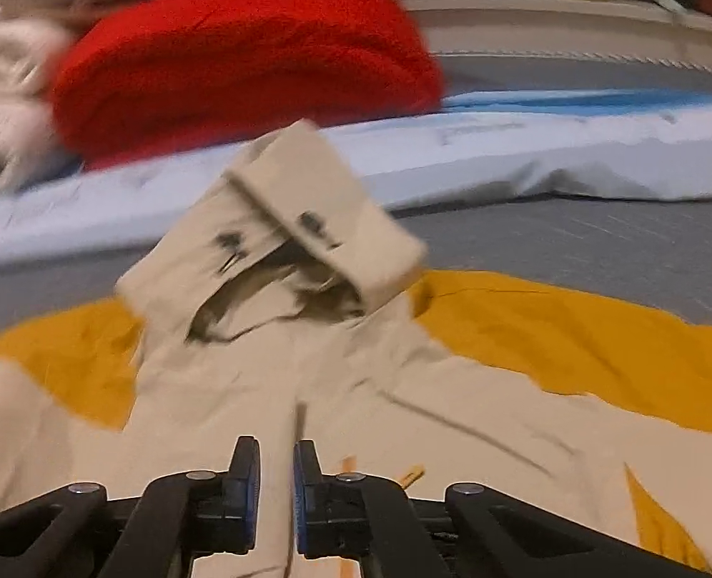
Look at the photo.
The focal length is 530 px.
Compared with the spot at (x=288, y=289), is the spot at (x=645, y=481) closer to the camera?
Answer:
yes
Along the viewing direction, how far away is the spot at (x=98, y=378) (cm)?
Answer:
40.8 centimetres
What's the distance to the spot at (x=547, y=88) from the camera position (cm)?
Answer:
89.0 centimetres
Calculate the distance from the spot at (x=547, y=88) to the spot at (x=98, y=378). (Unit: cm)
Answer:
86.7 centimetres
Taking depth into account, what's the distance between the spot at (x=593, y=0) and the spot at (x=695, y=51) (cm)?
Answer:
29.1 centimetres
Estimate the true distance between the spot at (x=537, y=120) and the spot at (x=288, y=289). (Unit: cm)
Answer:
48.3 centimetres
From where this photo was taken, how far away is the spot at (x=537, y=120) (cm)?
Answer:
72.5 centimetres
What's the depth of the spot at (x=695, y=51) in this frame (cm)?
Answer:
103.0 centimetres
